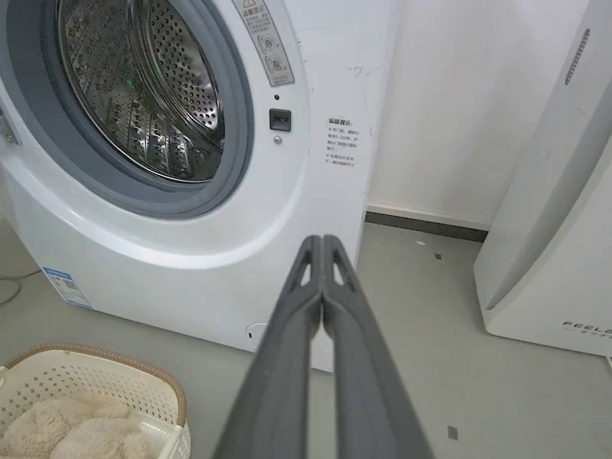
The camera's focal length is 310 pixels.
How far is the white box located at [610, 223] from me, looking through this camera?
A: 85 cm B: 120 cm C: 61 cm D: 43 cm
D: 43 cm

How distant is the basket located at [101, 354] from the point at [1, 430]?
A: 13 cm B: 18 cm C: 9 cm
B: 18 cm

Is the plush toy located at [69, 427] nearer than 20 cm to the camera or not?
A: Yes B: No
B: No

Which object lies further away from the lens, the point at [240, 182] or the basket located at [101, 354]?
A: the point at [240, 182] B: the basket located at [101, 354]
B: the basket located at [101, 354]

